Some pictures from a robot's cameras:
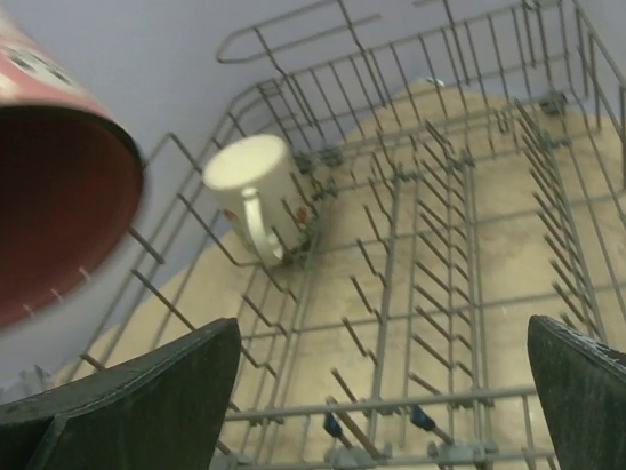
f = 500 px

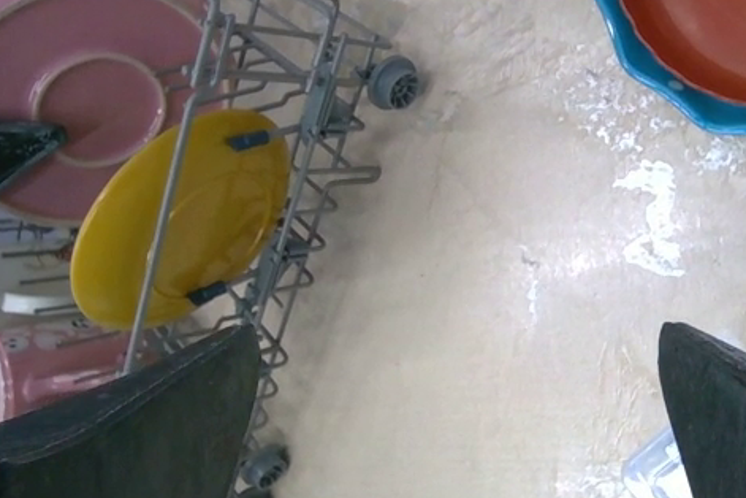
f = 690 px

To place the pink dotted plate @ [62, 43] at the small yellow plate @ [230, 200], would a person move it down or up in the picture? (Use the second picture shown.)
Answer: Down.
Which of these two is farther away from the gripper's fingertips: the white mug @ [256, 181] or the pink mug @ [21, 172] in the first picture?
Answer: The white mug.
